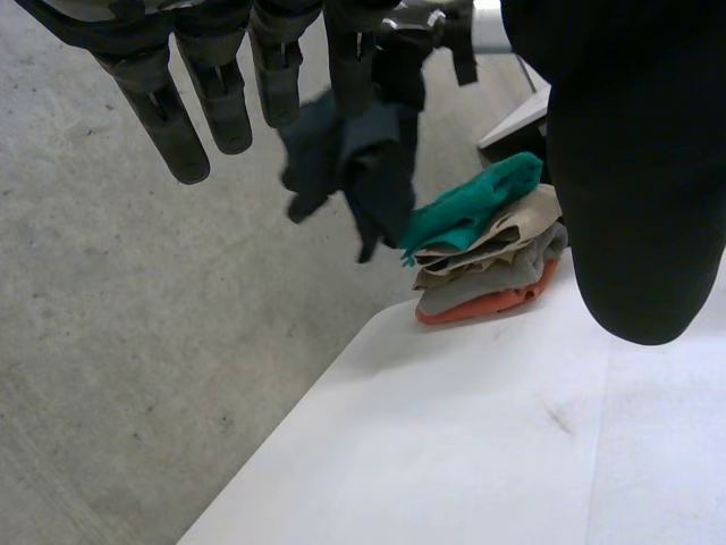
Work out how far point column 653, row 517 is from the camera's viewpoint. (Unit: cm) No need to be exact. About 30 cm.
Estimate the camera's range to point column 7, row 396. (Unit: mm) It's about 529 mm away.
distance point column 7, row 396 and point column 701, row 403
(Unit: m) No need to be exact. The distance is about 0.72 m.
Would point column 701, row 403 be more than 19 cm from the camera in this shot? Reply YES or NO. YES
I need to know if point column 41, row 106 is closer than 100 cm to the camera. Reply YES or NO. YES
